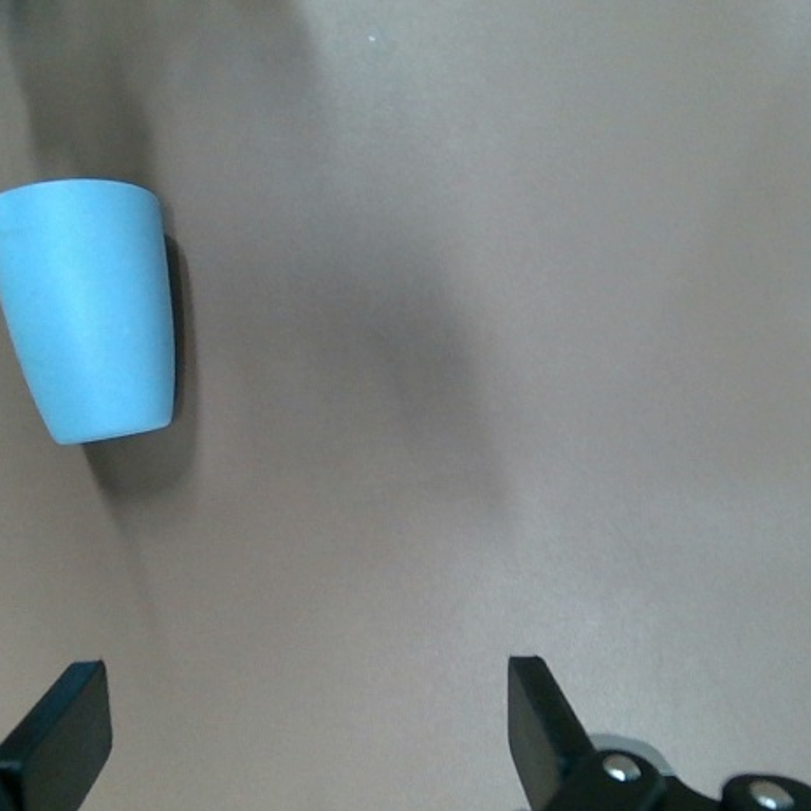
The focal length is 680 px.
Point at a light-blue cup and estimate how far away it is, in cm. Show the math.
Location: (76, 246)
Opposite edges: (64, 180), (107, 436)
Apparent span = sqrt((107 - 64)**2 + (436 - 180)**2) = 260 px
Real span ~ 10.8 cm
Depth = focal length * real span / apparent span = 680 * 10.8 / 260 = 28.2 cm
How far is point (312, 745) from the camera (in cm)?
32.0
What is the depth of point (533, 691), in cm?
13.0
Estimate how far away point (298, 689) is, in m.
0.32
